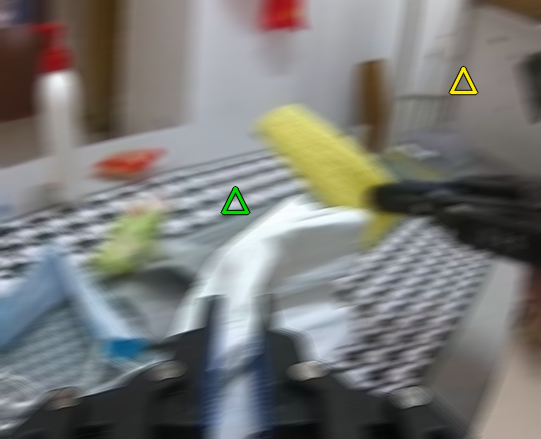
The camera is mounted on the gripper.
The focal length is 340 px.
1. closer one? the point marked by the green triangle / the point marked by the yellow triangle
That would be the point marked by the green triangle.
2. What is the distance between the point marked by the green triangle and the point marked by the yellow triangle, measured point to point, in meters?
The distance is about 2.22 metres.
